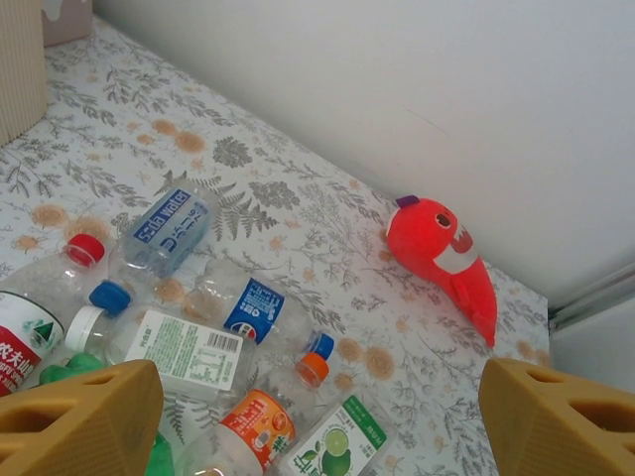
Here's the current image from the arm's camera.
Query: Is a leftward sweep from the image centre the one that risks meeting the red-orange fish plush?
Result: No.
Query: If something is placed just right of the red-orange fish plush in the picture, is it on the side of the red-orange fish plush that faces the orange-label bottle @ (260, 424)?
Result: No.
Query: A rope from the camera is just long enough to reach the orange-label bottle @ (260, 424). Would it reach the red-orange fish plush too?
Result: No.
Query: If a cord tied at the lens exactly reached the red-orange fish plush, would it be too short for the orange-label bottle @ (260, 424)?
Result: No.
